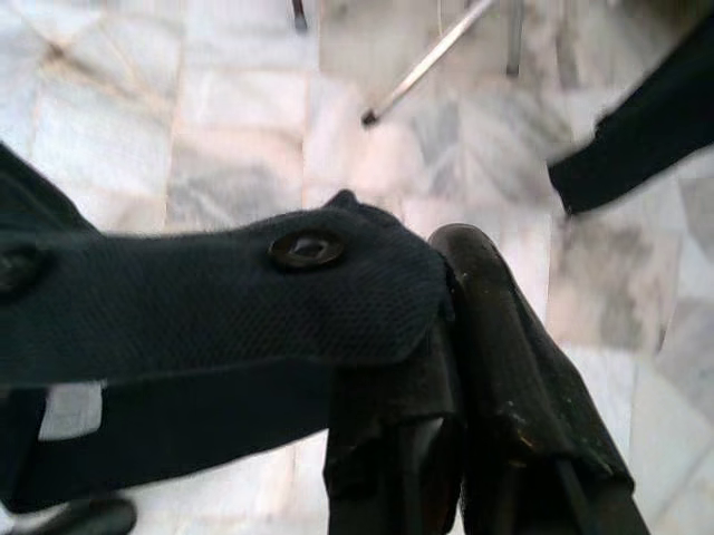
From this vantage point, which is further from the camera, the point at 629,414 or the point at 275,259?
the point at 629,414

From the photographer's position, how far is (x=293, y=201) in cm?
84.7

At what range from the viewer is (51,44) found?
833 mm

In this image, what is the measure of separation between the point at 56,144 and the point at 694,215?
1.38 metres

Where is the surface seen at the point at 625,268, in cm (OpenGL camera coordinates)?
(59.1, -1.9, -98.2)

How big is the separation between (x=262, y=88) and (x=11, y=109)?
1.435 feet

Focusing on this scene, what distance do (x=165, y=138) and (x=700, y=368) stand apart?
3.879ft

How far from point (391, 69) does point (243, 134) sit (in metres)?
0.36

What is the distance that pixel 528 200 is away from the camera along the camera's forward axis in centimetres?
97.3

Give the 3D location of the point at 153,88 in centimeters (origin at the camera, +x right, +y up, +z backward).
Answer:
(-38.6, 32.4, -84.9)

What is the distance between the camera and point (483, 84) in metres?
1.04

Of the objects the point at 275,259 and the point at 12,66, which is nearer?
the point at 275,259

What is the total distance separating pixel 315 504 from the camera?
2.331ft

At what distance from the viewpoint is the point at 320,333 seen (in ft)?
0.19

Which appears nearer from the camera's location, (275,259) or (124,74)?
(275,259)

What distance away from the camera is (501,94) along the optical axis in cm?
104.8

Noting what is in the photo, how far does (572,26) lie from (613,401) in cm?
95.6

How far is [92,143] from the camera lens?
79.6cm

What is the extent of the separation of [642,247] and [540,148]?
321 millimetres

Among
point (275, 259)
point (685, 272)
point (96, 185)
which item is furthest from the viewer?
point (685, 272)

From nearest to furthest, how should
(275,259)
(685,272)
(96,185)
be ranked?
(275,259) → (96,185) → (685,272)

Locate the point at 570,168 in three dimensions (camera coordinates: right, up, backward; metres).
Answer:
(0.374, 0.158, -0.783)

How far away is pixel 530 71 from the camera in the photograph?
109.5 centimetres
